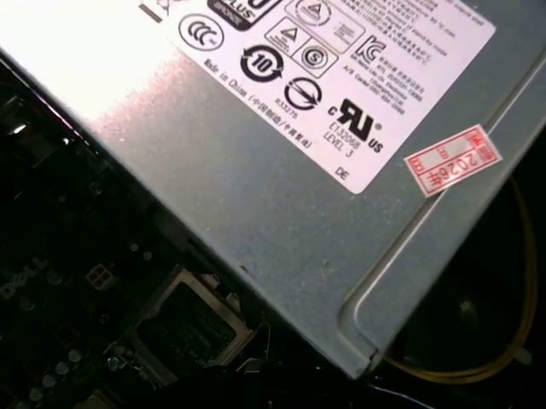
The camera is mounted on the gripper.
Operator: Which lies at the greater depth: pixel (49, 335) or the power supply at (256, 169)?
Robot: Pixel (49, 335)
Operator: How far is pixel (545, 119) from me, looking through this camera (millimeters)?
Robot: 56 mm
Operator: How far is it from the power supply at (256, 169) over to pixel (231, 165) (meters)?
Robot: 0.004 m
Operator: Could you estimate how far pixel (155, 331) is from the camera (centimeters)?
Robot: 17.2 cm
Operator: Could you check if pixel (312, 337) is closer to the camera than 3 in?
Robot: Yep
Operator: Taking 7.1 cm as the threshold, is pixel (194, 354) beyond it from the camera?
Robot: Yep
